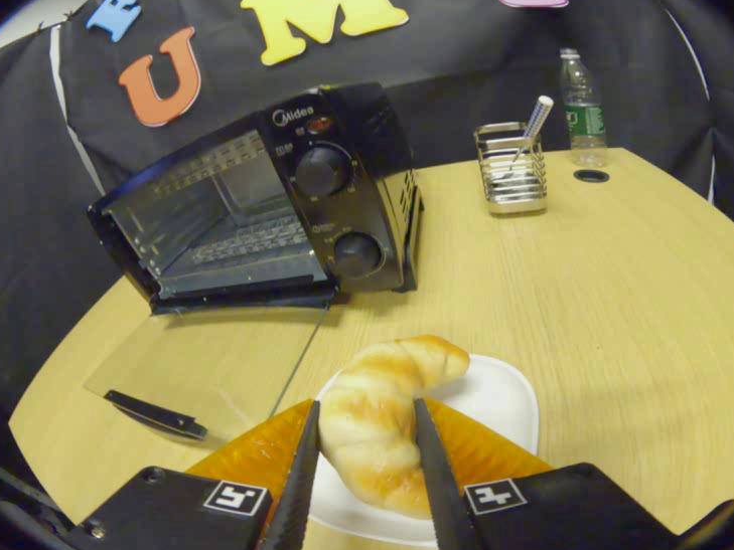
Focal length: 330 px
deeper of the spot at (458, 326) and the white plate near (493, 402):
spot at (458, 326)
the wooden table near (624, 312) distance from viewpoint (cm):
20.8
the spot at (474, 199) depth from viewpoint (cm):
45.7
